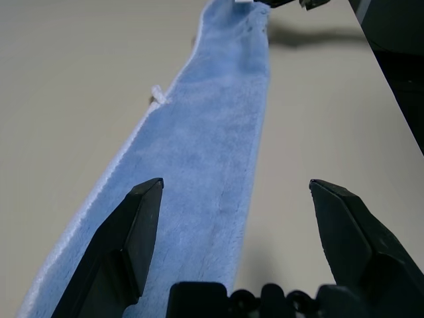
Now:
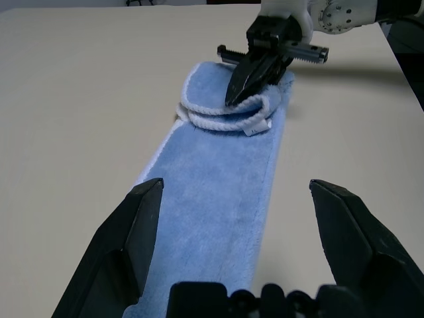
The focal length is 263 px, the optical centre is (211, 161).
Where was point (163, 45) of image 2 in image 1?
[136, 21]
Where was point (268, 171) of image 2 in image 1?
[251, 159]
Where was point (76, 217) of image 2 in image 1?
[37, 208]
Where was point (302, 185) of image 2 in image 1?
[285, 174]
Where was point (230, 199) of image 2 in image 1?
[212, 188]
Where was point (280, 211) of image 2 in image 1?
[264, 201]
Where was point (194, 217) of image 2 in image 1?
[173, 208]
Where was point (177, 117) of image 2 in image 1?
[152, 99]
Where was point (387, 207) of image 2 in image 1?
[368, 197]
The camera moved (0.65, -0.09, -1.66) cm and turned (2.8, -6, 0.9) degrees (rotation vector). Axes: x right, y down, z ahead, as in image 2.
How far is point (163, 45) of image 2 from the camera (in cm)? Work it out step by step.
In image 1: (136, 21)
Lens distortion: small
Corrected for the turn = (136, 21) rotated by (-2.8, 6, -0.9) degrees = (164, 41)
Disparity in y = 41 - 45 = -4 px, too small to triangulate
Estimated depth ~ 49.0 cm
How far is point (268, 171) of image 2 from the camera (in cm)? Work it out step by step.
In image 1: (251, 159)
Lens distortion: small
Corrected for the turn = (251, 159) rotated by (-2.8, 6, -0.9) degrees = (280, 171)
Disparity in x = 280 - 268 = 12 px
Pixels from centre = 280 - 211 = 69 px
Depth = (focal length * move right - pixels from centre * move ahead) / disparity = (263 * 0.65 - 69 * (-1.66)) / 12 = (170.95 - (-114.54)) / 12 = 285.49 / 12 = 23.8 cm
